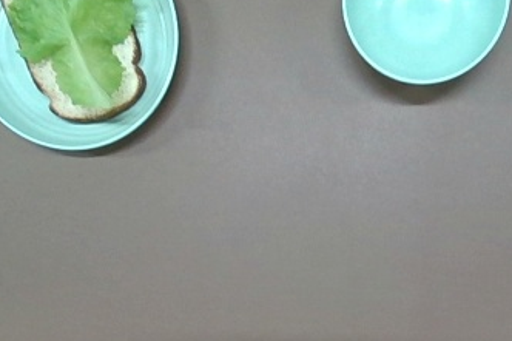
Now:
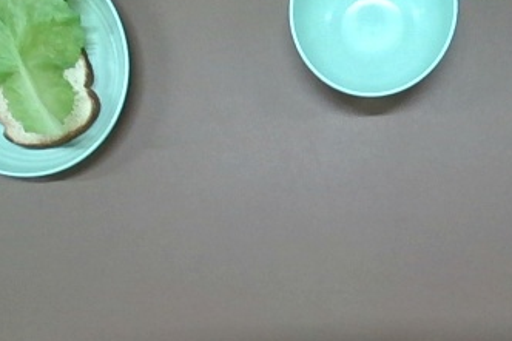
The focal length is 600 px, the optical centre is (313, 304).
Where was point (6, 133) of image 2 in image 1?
[52, 106]
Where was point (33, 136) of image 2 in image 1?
[78, 110]
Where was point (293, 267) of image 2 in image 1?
[330, 252]
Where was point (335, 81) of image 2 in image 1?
[383, 66]
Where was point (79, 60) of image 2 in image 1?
[128, 37]
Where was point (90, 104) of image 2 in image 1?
[136, 80]
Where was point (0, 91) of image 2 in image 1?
[49, 64]
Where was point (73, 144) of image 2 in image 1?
[117, 120]
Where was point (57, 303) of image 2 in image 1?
[92, 278]
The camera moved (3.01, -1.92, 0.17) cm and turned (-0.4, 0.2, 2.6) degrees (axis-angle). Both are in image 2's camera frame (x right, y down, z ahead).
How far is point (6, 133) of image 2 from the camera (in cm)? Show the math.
In image 1: (52, 106)
Lens distortion: small
Corrected for the turn = (52, 106) rotated by (0.4, -0.2, -2.6) degrees = (40, 113)
Parallax in x = 40 - 6 = 34 px
Pixels from centre = 40 - 313 = -273 px
Depth = (focal length · move right - pixels from centre · move ahead) / parallax = (600 · 3.01 - (-273) · 0.17) / 34 = (1806 - (-46.41)) / 34 = 1852.41 / 34 = 54.5 cm
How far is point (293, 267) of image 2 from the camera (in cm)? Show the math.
In image 1: (330, 252)
Lens distortion: small
Corrected for the turn = (330, 252) rotated by (0.4, -0.2, -2.6) degrees = (325, 247)
Parallax in x = 325 - 293 = 32 px
Pixels from centre = 325 - 313 = 12 px
Depth = (focal length · move right - pixels from centre · move ahead) / parallax = (600 · 3.01 - 12 · 0.17) / 32 = (1806 - 2.04) / 32 = 1803.96 / 32 = 56.4 cm
